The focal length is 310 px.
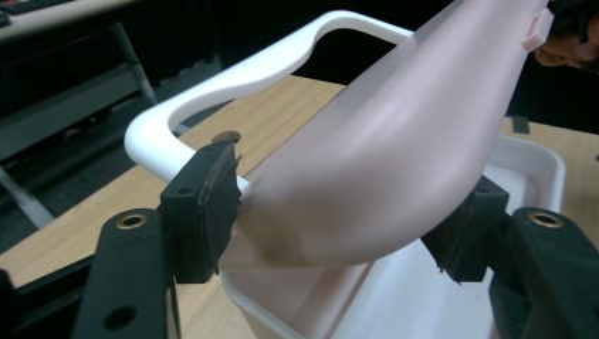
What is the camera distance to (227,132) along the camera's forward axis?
54.0 centimetres

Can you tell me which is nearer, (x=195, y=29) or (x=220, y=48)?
(x=220, y=48)

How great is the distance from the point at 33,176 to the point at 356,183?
6.874 ft

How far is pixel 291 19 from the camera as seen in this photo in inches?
45.06

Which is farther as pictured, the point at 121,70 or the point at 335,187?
the point at 121,70

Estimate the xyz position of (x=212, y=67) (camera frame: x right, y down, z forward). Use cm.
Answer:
(-71.1, -83.2, 250.6)

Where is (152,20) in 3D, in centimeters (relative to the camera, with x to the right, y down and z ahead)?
(-98.4, -99.9, 205.3)

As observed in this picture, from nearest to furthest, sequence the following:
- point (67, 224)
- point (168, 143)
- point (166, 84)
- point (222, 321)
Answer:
point (168, 143) → point (222, 321) → point (67, 224) → point (166, 84)

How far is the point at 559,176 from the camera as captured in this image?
20.4 cm

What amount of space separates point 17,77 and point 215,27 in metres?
0.97

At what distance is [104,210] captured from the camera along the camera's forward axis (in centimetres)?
42.0

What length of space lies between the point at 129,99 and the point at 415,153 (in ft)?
7.98

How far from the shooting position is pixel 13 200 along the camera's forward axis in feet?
4.88

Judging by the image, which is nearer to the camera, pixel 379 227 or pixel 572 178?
pixel 379 227

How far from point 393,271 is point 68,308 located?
0.568 ft

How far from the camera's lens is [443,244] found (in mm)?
88

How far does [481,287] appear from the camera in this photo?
7.18 inches

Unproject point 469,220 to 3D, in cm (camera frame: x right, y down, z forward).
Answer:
(4.3, 1.3, 7.8)

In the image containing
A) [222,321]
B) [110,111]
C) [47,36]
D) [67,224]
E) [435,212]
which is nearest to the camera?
[435,212]

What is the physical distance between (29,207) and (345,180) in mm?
1810

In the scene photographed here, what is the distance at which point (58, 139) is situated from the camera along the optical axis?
180.5 centimetres

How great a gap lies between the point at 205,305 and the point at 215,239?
256 mm

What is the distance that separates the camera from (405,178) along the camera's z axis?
75 millimetres
